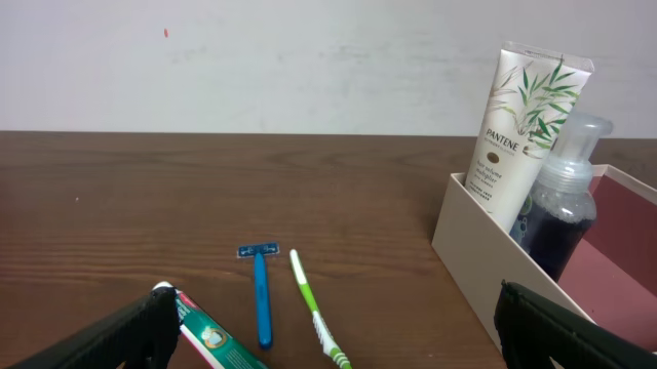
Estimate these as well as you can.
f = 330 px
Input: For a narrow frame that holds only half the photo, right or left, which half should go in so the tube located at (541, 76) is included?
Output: right
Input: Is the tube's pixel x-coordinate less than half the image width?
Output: no
